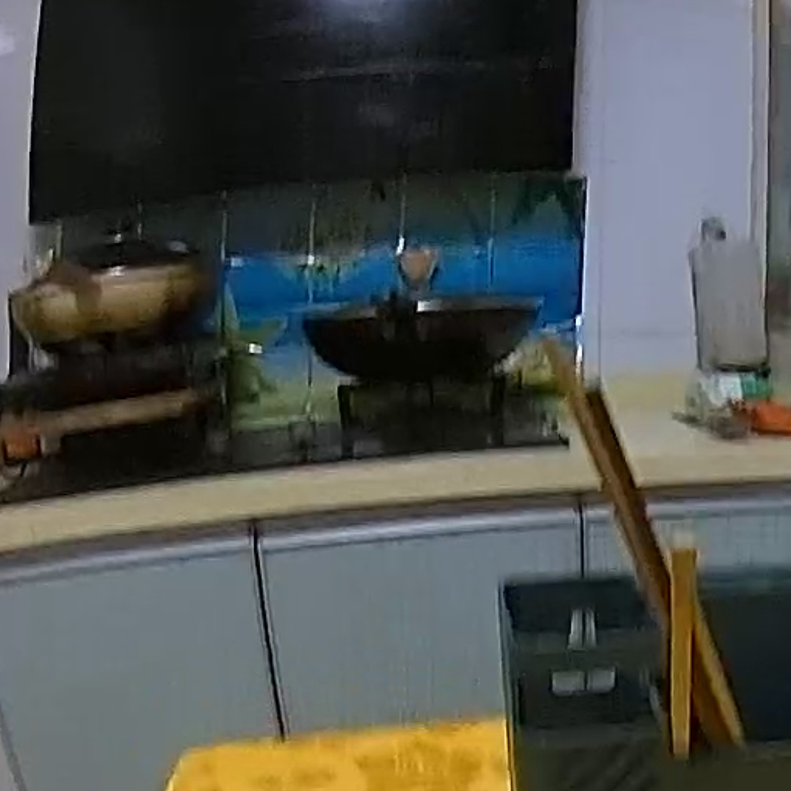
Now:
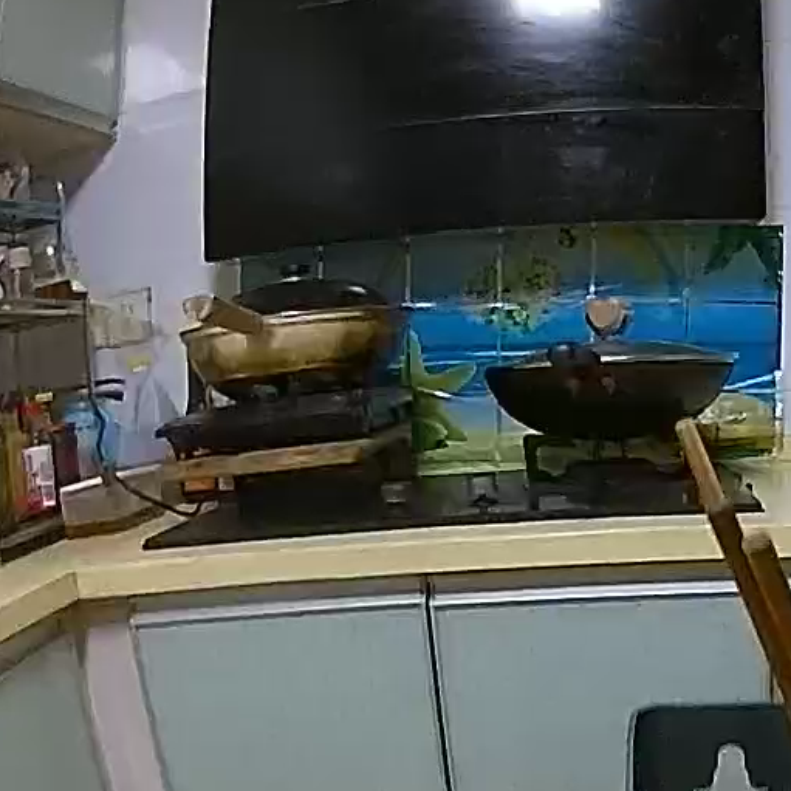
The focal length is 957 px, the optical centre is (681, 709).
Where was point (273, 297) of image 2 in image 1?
[98, 256]
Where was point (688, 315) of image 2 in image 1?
[492, 264]
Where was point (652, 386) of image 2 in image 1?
[461, 332]
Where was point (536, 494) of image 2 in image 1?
[350, 440]
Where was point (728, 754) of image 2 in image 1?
[580, 617]
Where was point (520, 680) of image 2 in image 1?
[346, 615]
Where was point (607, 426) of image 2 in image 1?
[418, 371]
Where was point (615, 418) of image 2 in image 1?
[425, 364]
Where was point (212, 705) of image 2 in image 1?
[50, 660]
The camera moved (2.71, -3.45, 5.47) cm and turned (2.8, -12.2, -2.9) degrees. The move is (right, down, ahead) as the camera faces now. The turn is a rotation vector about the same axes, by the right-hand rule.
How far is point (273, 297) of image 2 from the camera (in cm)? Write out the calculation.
Same point in image 1: (98, 256)
Lens distortion: too large to triangulate
Estimated depth ≈ 104.6 cm
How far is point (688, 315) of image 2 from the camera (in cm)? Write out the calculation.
Same point in image 1: (492, 264)
Lens distortion: too large to triangulate
Estimated depth ≈ 139.7 cm
